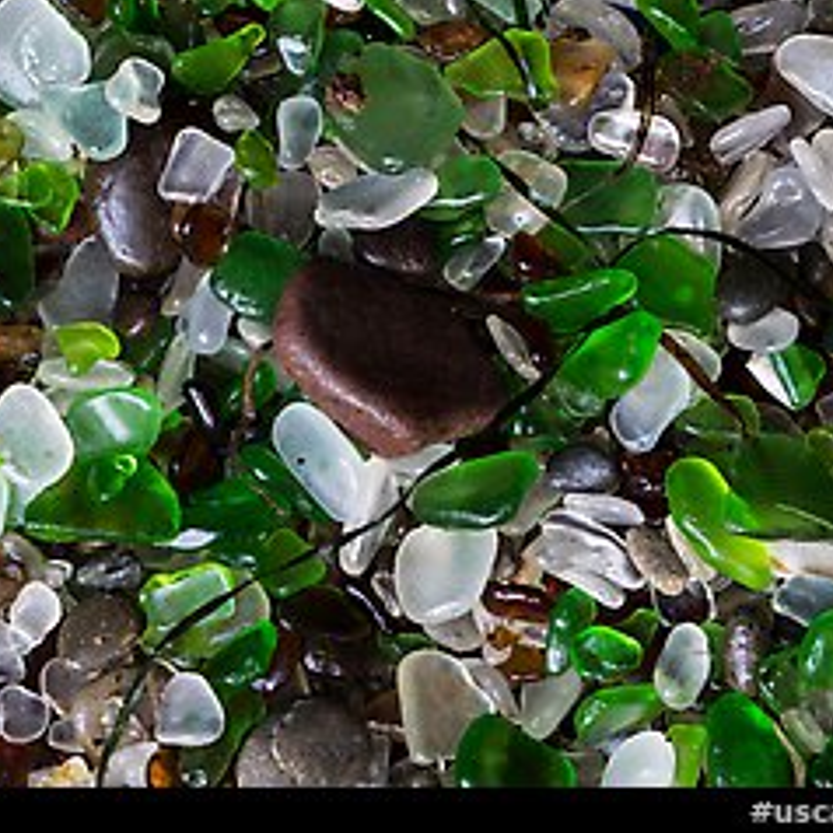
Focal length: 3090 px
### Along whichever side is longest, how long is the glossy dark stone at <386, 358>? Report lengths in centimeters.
About 3.7 centimetres

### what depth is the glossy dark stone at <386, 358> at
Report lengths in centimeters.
About 46.9 centimetres

